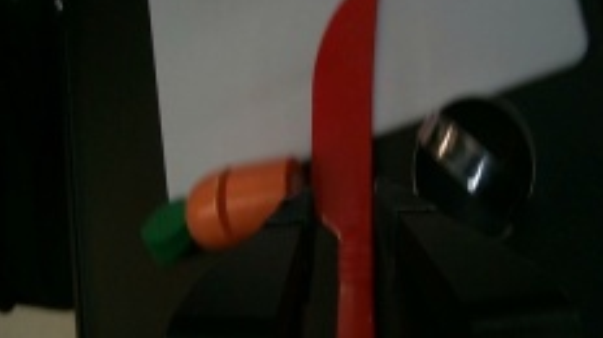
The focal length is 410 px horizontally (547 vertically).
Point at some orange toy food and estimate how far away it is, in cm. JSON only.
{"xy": [224, 209], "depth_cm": 23.9}
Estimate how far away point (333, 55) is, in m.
0.239
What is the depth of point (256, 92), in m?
0.261
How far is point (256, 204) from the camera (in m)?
0.231
